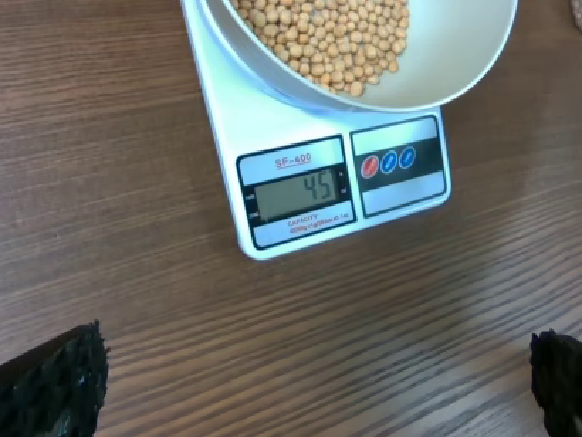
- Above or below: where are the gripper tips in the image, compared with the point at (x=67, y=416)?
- above
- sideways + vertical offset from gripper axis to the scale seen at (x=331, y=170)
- 0.1 centimeters to the right; 3.9 centimeters down
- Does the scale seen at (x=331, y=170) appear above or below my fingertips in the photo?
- above
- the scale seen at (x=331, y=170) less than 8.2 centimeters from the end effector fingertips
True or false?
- false
